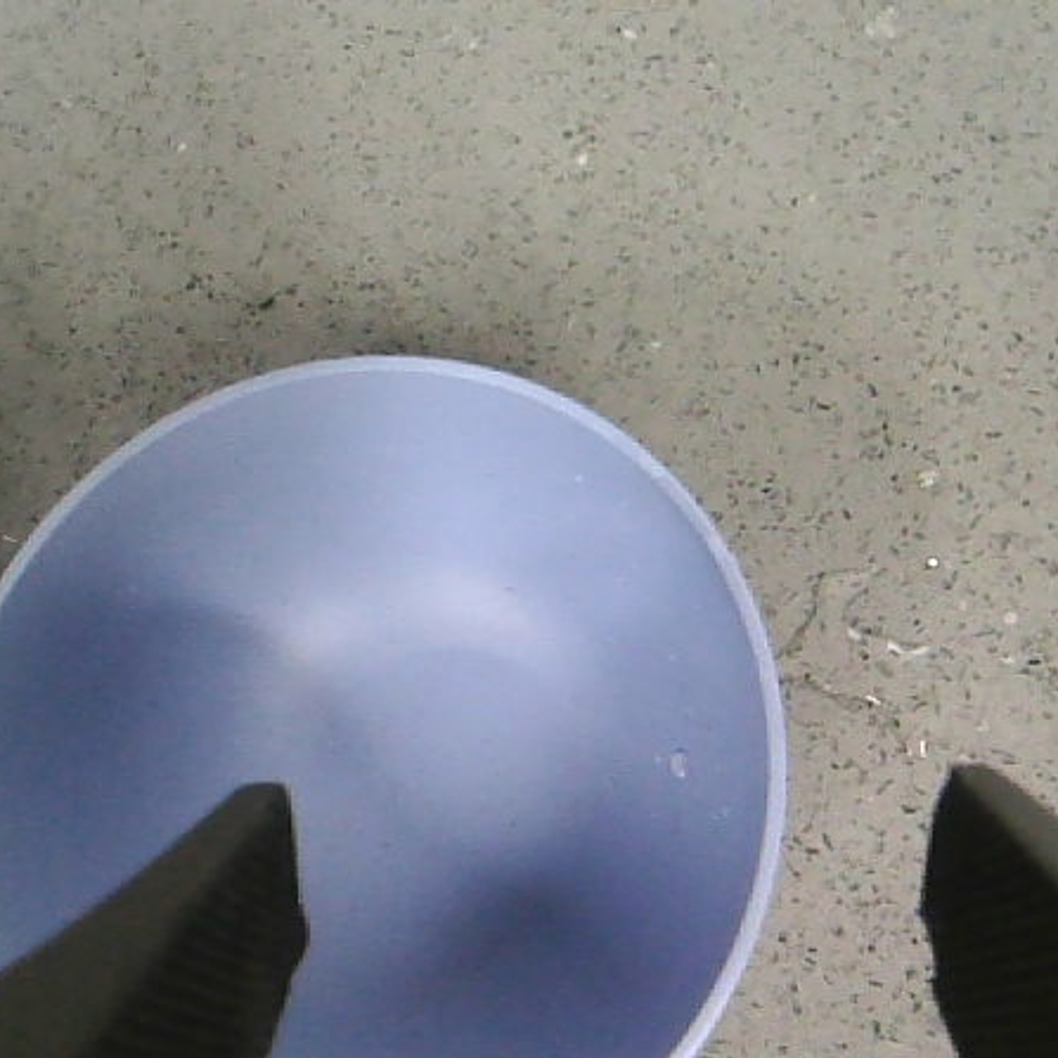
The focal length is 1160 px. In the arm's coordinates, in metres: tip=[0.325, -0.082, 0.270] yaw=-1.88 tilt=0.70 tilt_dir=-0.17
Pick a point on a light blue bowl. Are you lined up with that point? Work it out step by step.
Light blue bowl: pixel (401, 590)
Spot straight below the gripper: (697, 895)
Offset right in the image ≈ -0.068 m
Offset up in the image ≈ 0.073 m
Image right, in the arm's axes = (cos(yaw), sin(yaw)) = (cos(-1.88), sin(-1.88)) = (-0.304, -0.953)
Image up, in the arm's axes = (-sin(yaw), cos(yaw)) = (0.953, -0.304)
Move = offset right × image right + offset up × image up = -0.068 × (-0.304, -0.953) + 0.073 × (0.953, -0.304) = (0.090, 0.043) m
New position = tip + move = (0.325, -0.082) + (0.090, 0.043) = (0.415, -0.039) m
Distance to move = √(0.090² + 0.043²) = 0.100 m
Lined up (within 0.02 m)? 0.100 ≥ 0.02, so no
